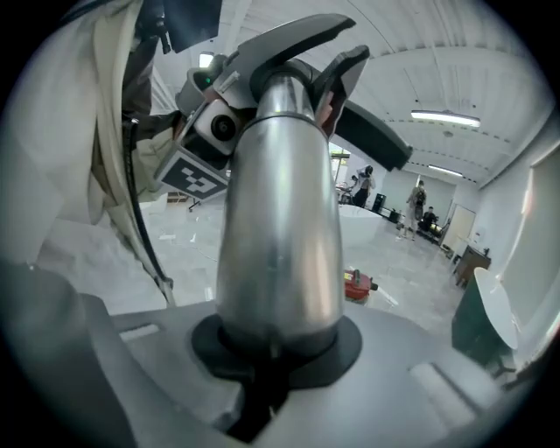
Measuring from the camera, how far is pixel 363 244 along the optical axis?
234.9 cm

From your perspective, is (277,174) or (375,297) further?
(375,297)

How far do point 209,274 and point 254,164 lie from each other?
54.42 inches

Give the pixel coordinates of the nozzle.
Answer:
(287, 98)

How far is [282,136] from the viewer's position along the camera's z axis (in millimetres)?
66

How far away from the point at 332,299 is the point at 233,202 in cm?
7.0

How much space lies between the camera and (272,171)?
0.062 meters

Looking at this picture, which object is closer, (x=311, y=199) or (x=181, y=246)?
(x=311, y=199)

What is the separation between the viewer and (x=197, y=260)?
1267 mm

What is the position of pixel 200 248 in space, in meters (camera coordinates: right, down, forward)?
(-1.006, 0.298, 1.471)

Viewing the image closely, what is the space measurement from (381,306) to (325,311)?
1.630 metres

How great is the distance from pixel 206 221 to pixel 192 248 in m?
0.841

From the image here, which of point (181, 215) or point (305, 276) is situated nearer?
point (305, 276)

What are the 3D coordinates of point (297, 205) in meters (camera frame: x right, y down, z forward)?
(0.007, -0.008, 0.058)

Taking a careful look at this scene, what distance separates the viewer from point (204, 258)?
132.3 cm

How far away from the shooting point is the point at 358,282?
73.0 centimetres

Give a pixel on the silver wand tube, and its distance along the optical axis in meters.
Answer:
(281, 219), 0.056 meters

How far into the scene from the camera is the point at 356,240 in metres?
2.208

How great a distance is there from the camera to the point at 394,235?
3198mm
